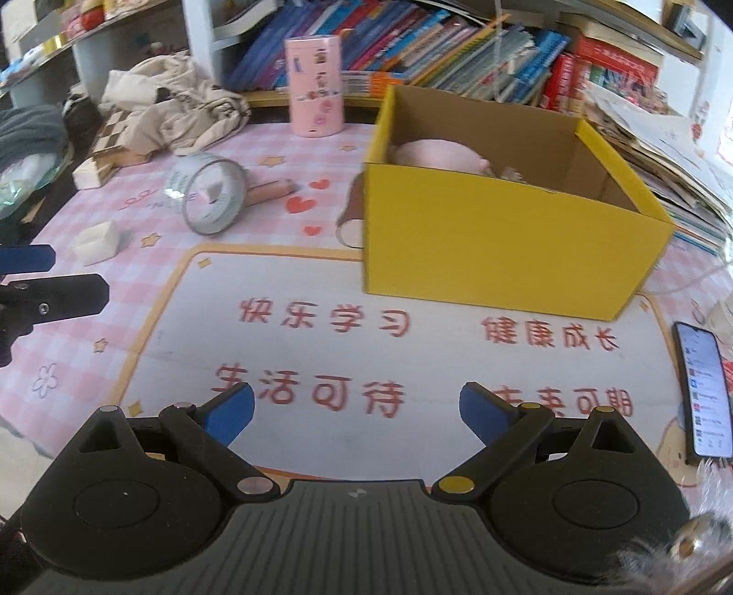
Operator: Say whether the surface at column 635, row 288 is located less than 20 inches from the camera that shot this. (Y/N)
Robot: Y
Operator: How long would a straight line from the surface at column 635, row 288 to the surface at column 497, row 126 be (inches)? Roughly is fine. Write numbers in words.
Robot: nine inches
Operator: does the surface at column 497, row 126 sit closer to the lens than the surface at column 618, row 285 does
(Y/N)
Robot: N
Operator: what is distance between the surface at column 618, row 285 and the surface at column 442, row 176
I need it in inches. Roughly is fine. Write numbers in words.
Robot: seven inches
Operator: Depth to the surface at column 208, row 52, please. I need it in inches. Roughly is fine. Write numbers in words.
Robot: seventeen inches
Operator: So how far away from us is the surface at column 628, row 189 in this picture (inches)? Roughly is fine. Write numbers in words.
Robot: nine inches
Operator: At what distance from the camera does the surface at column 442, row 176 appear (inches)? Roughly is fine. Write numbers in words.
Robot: seven inches
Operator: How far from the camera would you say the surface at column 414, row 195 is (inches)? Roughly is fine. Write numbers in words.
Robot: eight inches
